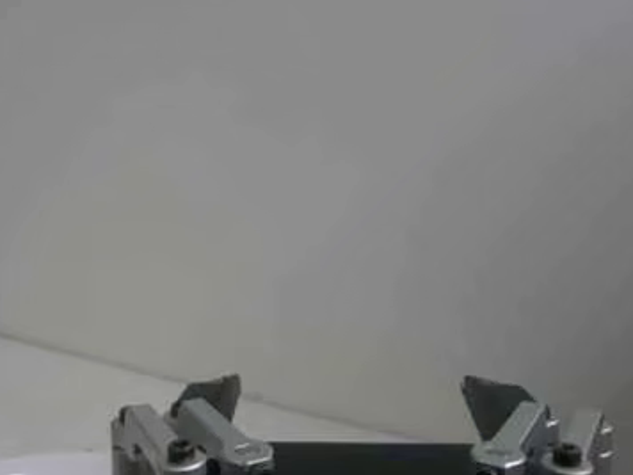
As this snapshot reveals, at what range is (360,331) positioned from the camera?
2.114ft

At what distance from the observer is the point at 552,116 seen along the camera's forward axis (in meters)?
0.61

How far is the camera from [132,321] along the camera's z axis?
66.6 cm

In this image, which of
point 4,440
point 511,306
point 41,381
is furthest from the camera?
point 511,306

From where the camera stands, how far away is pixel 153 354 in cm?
66.5

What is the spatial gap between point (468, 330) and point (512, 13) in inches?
13.32

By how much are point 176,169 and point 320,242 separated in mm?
180

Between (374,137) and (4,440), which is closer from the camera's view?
(4,440)

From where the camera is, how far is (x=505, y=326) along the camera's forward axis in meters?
0.63

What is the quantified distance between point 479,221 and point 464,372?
0.550ft

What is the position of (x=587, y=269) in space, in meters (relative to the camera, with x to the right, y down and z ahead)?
(0.293, 0.035, 0.621)

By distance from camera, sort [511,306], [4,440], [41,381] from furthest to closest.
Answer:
[511,306] → [41,381] → [4,440]

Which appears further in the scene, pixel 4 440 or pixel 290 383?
pixel 290 383

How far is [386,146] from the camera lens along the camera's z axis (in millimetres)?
628

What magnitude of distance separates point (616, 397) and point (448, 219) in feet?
0.89

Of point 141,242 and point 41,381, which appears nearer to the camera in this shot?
point 41,381

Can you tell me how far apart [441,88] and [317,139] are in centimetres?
14.3

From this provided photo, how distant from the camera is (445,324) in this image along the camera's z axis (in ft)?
2.09

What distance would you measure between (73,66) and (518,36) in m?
0.49

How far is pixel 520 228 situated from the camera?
24.53 inches

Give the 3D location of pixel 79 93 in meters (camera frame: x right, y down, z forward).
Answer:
(-0.266, -0.161, 0.659)

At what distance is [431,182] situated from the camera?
2.058 ft

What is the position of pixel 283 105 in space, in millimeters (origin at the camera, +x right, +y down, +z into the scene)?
(-36, -142, 636)
